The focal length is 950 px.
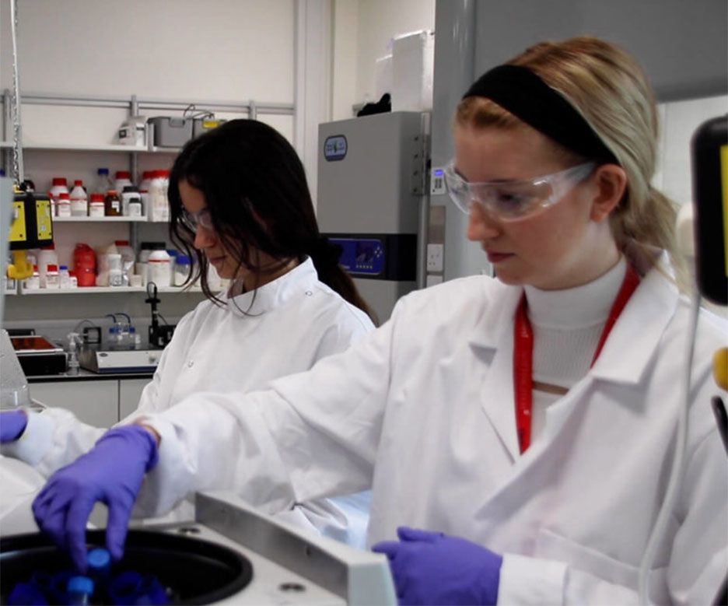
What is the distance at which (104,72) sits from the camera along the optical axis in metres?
4.82

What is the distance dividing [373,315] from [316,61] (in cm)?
326

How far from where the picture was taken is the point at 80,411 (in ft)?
13.2

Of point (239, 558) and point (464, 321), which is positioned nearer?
point (239, 558)

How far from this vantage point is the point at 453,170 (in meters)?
1.20

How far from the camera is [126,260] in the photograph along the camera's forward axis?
479 cm

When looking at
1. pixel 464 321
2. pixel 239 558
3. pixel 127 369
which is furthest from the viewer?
pixel 127 369

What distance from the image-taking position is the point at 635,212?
1201 mm

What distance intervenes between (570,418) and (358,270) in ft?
7.63

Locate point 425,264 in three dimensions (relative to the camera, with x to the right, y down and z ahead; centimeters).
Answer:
(21, -13, 321)

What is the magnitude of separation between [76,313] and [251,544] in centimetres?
421

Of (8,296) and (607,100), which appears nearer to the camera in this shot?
(607,100)

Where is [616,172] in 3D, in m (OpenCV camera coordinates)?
(0.31, -0.16, 1.14)

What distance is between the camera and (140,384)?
414cm

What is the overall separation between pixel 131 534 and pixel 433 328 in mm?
564

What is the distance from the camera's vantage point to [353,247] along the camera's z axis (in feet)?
11.4

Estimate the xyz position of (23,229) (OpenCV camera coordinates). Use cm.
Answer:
(-78, -17, 218)

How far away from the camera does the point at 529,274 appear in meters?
1.17

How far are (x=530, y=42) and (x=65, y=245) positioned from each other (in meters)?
2.87

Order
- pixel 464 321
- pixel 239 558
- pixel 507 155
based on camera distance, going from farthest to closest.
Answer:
pixel 464 321, pixel 507 155, pixel 239 558

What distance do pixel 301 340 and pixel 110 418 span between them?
2.45m

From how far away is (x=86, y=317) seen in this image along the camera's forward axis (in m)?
4.87
